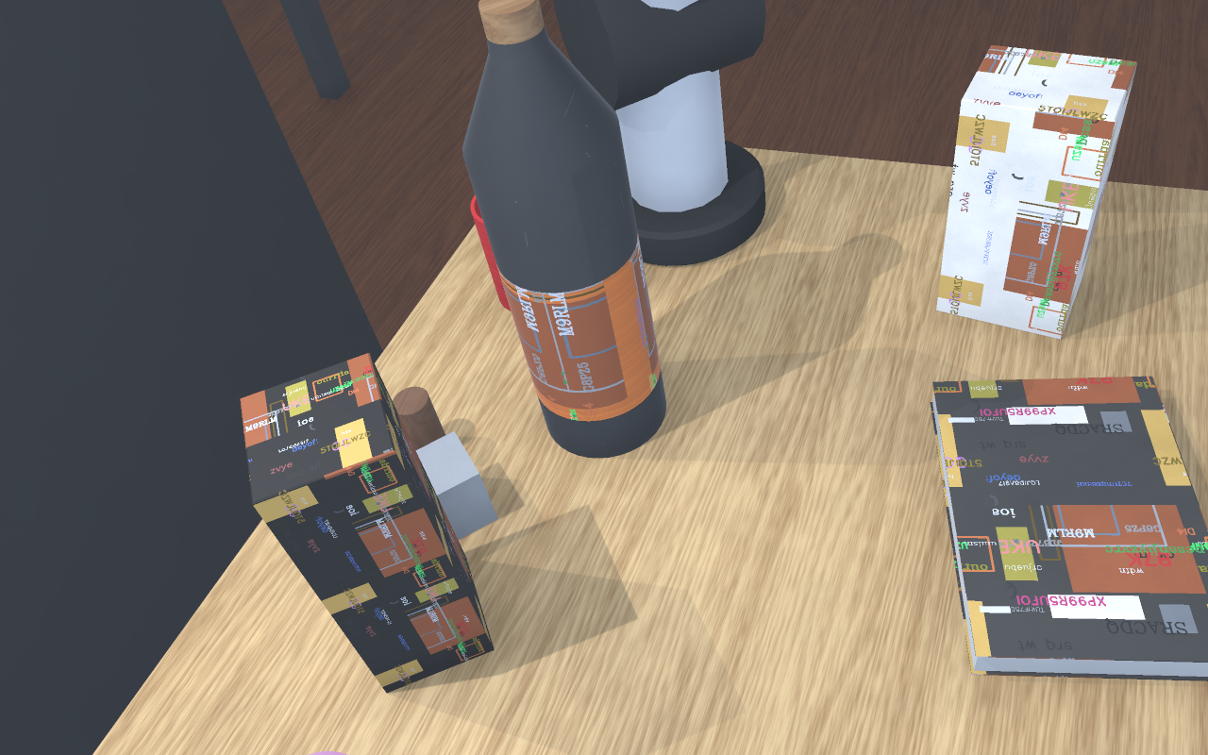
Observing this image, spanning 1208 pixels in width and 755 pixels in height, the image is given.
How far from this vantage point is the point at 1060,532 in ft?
1.843

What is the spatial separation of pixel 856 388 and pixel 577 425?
198mm

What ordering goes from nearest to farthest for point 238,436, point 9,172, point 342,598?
1. point 342,598
2. point 9,172
3. point 238,436

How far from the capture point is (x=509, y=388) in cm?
74.0

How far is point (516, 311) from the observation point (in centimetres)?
60.3

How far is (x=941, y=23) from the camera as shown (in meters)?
2.141

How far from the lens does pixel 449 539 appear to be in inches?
22.30

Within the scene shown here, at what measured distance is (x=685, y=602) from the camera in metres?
0.593

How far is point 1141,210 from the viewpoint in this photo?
0.762m

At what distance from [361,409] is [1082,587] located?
396 millimetres

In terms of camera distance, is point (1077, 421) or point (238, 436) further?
point (238, 436)

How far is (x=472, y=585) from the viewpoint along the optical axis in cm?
60.5

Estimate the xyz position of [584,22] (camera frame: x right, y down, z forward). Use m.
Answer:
(-0.014, -0.249, 0.688)

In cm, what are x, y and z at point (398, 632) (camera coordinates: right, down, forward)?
(-11.4, 14.2, 54.7)

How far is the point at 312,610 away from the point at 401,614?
0.407ft

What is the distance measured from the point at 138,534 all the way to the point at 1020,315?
0.897m

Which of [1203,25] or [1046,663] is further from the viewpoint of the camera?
[1203,25]
